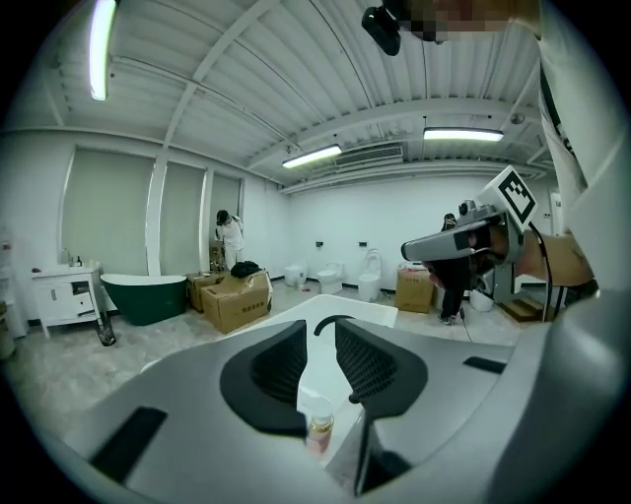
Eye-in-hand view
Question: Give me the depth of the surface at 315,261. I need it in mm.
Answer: Roughly 3826 millimeters from the viewpoint.

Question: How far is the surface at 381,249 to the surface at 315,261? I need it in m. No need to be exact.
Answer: Just about 1.66 meters.

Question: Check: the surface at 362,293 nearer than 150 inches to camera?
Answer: yes

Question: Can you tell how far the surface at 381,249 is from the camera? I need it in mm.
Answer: It's about 2971 millimeters away.

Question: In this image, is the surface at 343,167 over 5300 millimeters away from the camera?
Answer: no

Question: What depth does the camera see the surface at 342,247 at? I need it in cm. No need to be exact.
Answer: That's 342 centimeters.

